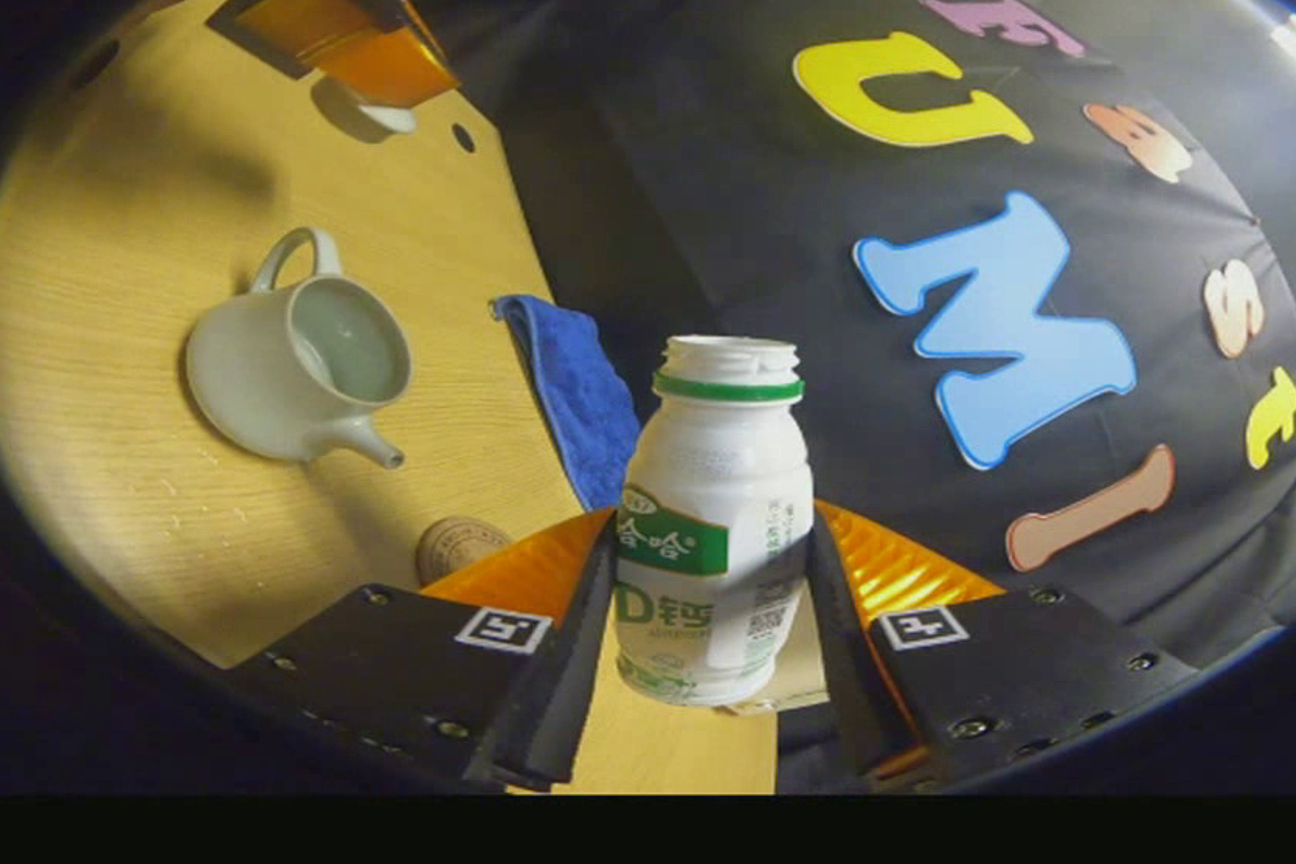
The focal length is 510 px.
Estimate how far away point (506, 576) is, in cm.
10.2
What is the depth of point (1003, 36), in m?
0.579
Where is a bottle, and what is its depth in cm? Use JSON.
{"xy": [716, 509], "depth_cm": 11.5}
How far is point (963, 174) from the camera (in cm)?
53.9
